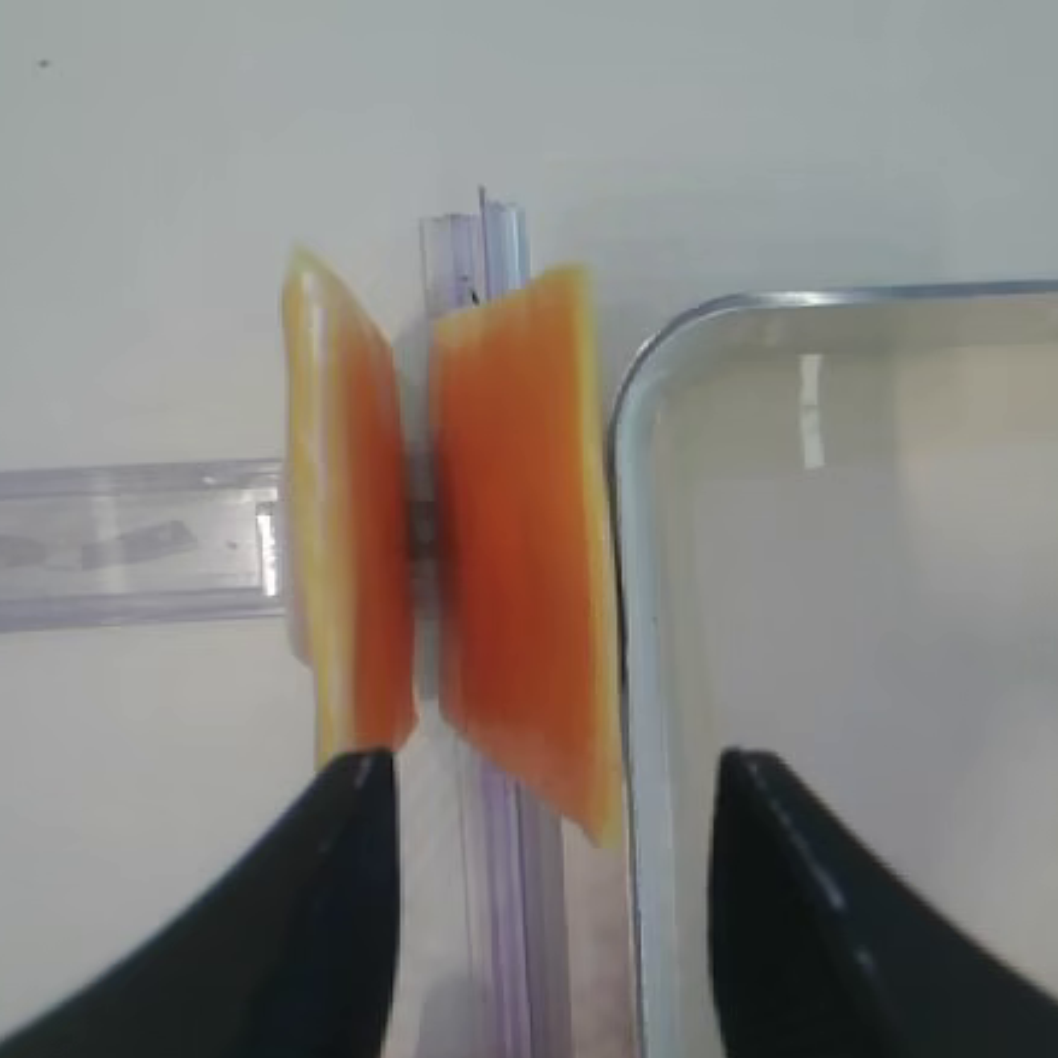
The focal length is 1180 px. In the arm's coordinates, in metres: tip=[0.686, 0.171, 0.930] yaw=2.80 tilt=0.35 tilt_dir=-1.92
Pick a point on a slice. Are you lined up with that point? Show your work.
Slice: at (526, 565)
Where the gripper would land: (549, 694)
Offset right in the image ≈ -0.003 m
Offset up in the image ≈ 0.020 m
Image right, in the arm's axes = (cos(yaw), sin(yaw)) = (cos(2.80), sin(2.80)) = (-0.942, 0.335)
Image up, in the arm's axes = (-sin(yaw), cos(yaw)) = (-0.335, -0.942)
Move = offset right · image right + offset up · image up = -0.003 · (-0.942, 0.335) + 0.020 · (-0.335, -0.942) = (-0.004, -0.020) m
Goal = tip + move = (0.686, 0.171) + (-0.004, -0.020) = (0.682, 0.151) m
Distance to move = √((-0.004)² + (-0.020)²) = 0.02040 m
Lined up (within 0.02 m)? 0.02040 ≥ 0.02, so no
